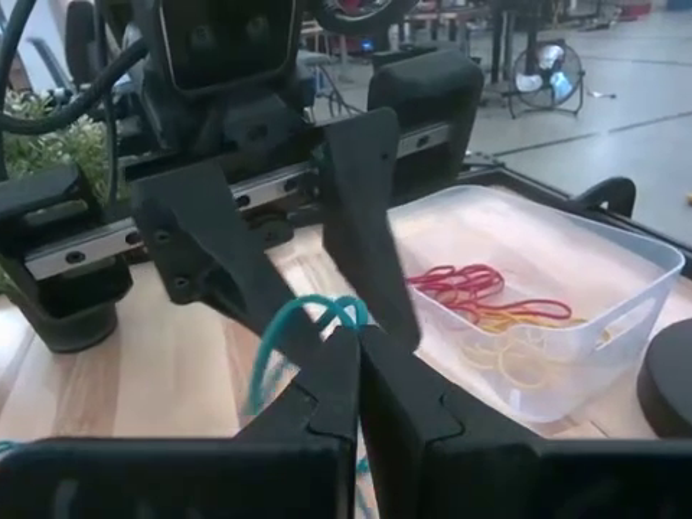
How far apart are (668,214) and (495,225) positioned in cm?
230.5

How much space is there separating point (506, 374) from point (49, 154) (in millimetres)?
340

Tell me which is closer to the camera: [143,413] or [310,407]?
[310,407]

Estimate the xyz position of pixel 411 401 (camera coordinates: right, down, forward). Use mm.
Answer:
(10, 21, 70)

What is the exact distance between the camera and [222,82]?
161mm

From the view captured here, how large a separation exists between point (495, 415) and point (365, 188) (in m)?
0.105

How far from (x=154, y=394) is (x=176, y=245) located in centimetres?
24.1

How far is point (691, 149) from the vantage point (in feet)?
10.142

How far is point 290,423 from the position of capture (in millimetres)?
62

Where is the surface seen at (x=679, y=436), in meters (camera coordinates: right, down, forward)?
(0.185, 0.099, 0.273)

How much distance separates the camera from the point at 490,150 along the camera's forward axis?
3344 mm

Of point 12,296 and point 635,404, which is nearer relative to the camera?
point 635,404

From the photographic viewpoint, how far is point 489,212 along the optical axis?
58.1 centimetres

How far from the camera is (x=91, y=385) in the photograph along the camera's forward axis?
36.1 cm

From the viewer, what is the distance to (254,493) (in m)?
0.036

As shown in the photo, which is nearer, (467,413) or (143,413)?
(467,413)

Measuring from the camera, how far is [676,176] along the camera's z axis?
2741 millimetres

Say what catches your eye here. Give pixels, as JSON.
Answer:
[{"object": "clear bin", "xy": [599, 312]}]
